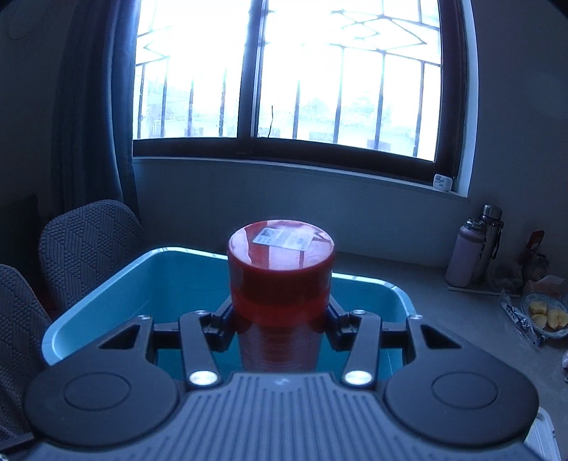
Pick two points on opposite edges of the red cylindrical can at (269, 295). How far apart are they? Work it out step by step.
Actual size ~ 3.8 cm
Edges: (231, 295), (328, 295)
Size in pixels = 328 - 231 = 97 px
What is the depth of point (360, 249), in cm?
79.2
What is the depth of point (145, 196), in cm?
90.7
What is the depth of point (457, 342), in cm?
6.3
